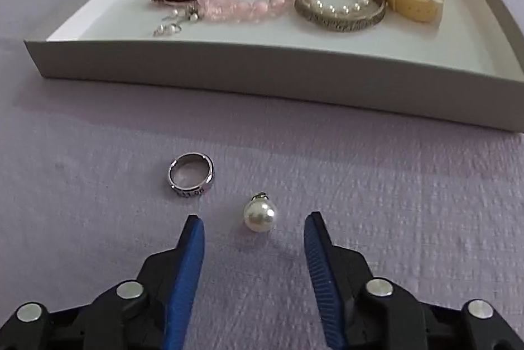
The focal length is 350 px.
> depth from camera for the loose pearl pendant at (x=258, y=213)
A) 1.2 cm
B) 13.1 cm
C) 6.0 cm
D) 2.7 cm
B) 13.1 cm
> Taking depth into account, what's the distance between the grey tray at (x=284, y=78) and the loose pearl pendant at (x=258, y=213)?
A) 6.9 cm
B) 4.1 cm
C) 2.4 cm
A) 6.9 cm
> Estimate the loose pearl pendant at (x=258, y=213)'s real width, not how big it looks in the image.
1.4 cm
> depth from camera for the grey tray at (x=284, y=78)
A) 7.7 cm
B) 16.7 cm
B) 16.7 cm
